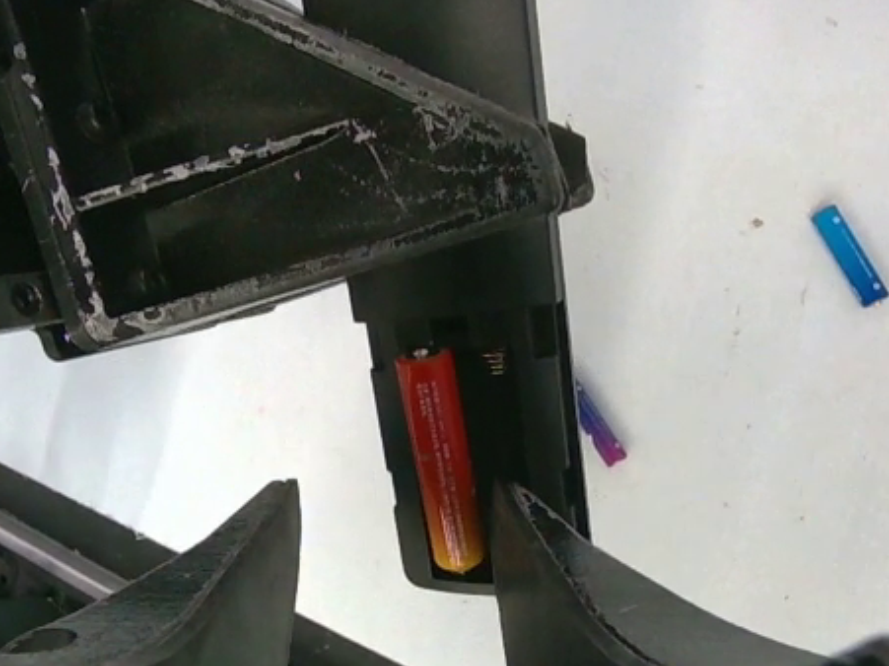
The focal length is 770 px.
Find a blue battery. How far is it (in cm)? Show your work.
Position in the image: (832, 227)
Endpoints: (821, 208), (876, 300)
Size in the image = √((876 - 821)² + (300 - 208)²) = 107 px
Physical size ≈ 4.3 cm
Distance = focal length · physical size / size in the image = 770 · 4.3 / 107 = 30.9 cm
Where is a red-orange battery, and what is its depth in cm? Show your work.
Position in the image: (424, 375)
Endpoints: (423, 350), (461, 572)
Size in the image = √((461 - 423)² + (572 - 350)²) = 225 px
Physical size ≈ 4.3 cm
Distance = focal length · physical size / size in the image = 770 · 4.3 / 225 = 14.7 cm
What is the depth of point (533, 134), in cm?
11.6
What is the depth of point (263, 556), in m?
0.112
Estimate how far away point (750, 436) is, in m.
0.326
